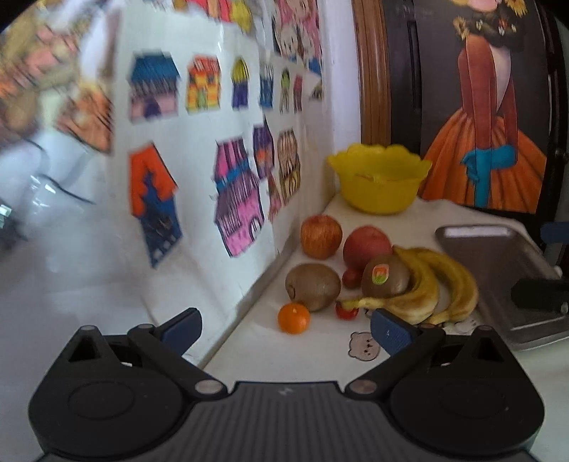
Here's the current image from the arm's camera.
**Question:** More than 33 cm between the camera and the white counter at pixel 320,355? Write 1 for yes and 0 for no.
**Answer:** 0

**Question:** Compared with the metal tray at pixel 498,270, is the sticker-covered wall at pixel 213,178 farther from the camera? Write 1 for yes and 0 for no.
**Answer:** 0

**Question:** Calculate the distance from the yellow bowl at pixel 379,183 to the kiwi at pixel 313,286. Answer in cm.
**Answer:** 27.0

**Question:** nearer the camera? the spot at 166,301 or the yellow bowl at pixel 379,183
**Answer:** spot at 166,301

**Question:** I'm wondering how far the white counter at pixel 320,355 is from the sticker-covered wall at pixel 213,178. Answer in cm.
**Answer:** 19.1

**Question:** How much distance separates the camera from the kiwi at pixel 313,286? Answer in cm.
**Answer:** 27.8

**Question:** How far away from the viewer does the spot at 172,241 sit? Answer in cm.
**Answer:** 18.2

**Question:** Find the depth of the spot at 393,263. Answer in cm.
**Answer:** 27.5

